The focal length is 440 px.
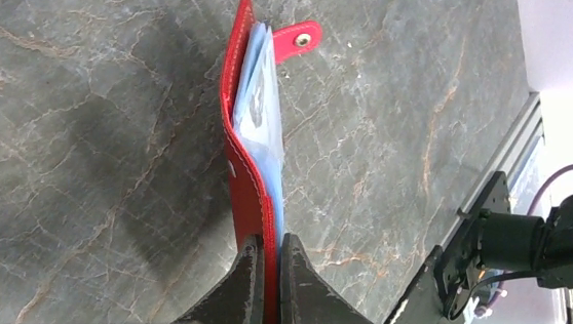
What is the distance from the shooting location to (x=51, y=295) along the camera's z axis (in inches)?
6.89

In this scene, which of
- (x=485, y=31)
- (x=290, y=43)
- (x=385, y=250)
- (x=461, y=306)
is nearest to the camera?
(x=290, y=43)

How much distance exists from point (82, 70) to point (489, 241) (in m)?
0.430

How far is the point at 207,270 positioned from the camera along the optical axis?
0.232 m

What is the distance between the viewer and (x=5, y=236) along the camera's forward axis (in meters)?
0.164

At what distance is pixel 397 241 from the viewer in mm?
379

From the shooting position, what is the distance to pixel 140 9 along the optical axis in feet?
0.670

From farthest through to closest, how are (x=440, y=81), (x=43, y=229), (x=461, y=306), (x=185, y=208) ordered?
1. (x=461, y=306)
2. (x=440, y=81)
3. (x=185, y=208)
4. (x=43, y=229)

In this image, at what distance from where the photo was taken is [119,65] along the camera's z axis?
19.7 cm

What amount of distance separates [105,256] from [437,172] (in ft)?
1.097

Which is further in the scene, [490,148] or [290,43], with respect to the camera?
[490,148]

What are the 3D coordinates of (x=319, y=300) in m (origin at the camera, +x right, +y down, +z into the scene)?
(0.007, 0.028, 0.088)

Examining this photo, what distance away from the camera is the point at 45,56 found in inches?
6.87

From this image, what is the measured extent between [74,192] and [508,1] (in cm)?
57.8

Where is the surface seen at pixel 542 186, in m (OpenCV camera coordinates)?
(0.413, 0.040, 0.716)

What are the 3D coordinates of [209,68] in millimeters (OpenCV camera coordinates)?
(-40, -48, 233)

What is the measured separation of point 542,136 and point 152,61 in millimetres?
682

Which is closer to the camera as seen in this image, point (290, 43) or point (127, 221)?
point (127, 221)

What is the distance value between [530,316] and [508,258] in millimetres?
311

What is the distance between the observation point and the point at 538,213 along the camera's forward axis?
0.706m

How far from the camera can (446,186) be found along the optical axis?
0.449 m

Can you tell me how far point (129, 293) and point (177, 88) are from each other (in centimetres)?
10.0
